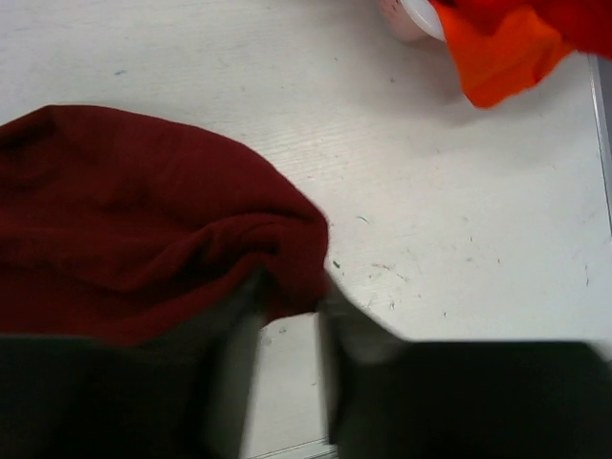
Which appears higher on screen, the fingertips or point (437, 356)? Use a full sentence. In the picture, the fingertips appear higher than point (437, 356).
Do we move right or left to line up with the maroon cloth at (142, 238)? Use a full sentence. Aligning the TCP with the maroon cloth at (142, 238) requires a shift to the left.
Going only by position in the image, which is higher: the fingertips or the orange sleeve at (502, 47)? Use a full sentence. The orange sleeve at (502, 47) is higher in the image.
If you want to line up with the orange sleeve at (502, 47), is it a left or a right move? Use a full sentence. To bring the tool in line with the orange sleeve at (502, 47), nudge it right.
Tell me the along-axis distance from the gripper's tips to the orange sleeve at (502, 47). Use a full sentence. Along the gripper's pointing direction, the orange sleeve at (502, 47) lies ahead of the fingertips by 15.0 cm.
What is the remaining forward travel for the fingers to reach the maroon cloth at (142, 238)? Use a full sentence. The forward offset of the maroon cloth at (142, 238) from the gripper's fingertips along the approach axis is 7.6 cm.
